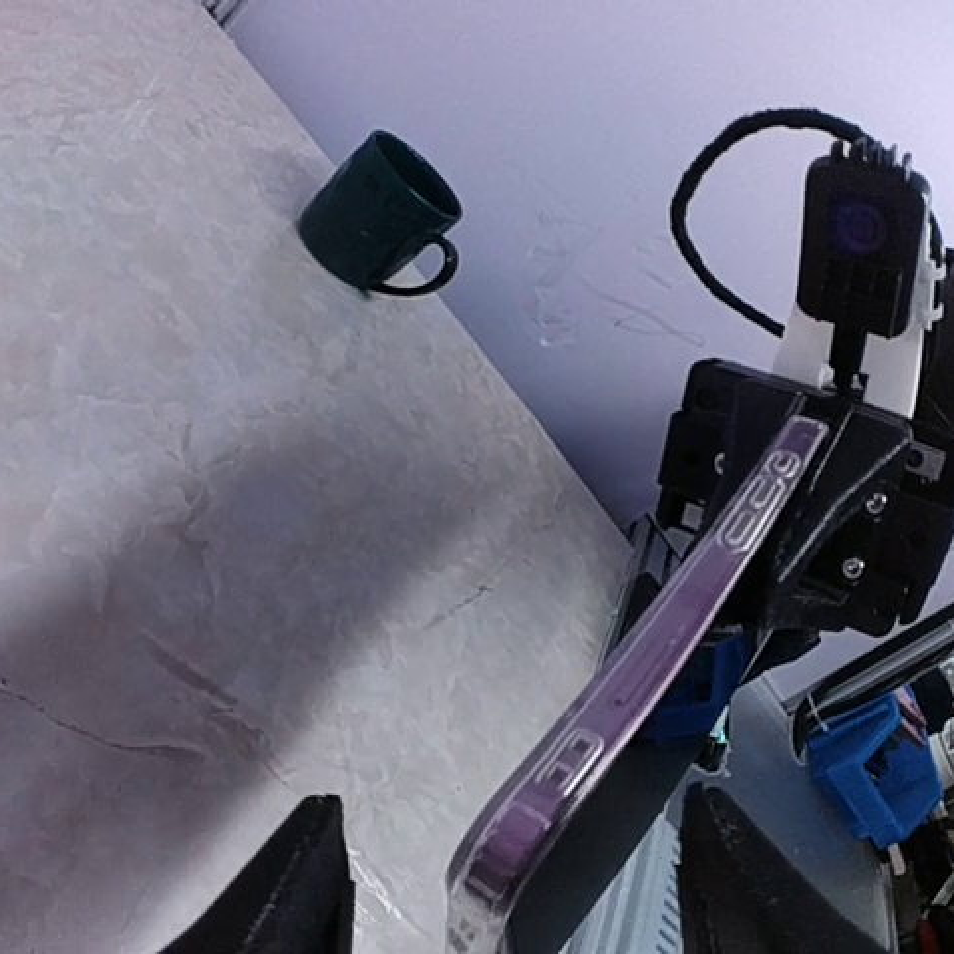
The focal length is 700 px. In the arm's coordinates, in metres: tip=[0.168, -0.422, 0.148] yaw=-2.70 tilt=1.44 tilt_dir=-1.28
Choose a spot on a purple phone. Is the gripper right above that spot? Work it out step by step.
Purple phone: pixel (499, 853)
Going straight down, the gripper lands at: (513, 825)
Error right in the image ≈ -0.005 m
Error up in the image ≈ -0.006 m
Image right, in the arm's axes = (cos(yaw), sin(yaw)) = (cos(-2.70), sin(-2.70)) = (-0.904, -0.427)
Image up, in the arm's axes = (-sin(yaw), cos(yaw)) = (0.427, -0.904)
Move = error right × image right + error up × image up = -0.005 × (-0.904, -0.427) + (-0.006) × (0.427, -0.904) = (0.002, 0.008) m
Target = tip + move = (0.168, -0.422) + (0.002, 0.008) = (0.170, -0.414) m
Length of the move = √(0.002² + 0.008²) = 0.008 m
Lined up (within 0.02 m)? 0.008 < 0.02, so yes
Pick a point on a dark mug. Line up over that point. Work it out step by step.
Dark mug: pixel (386, 207)
Going straight down, the gripper lands at: (513, 825)
Error right in the image ≈ -0.033 m
Error up in the image ≈ 0.409 m
Image right, in the arm's axes = (cos(yaw), sin(yaw)) = (cos(-2.70), sin(-2.70)) = (-0.904, -0.427)
Image up, in the arm's axes = (-sin(yaw), cos(yaw)) = (0.427, -0.904)
Move = error right × image right + error up × image up = -0.033 × (-0.904, -0.427) + 0.409 × (0.427, -0.904) = (0.204, -0.356) m
Target = tip + move = (0.168, -0.422) + (0.204, -0.356) = (0.372, -0.778) m
Length of the move = √(0.204² + (-0.356)²) = 0.410 m
Already lined up (within 0.02 m)? 0.410 ≥ 0.02, so no
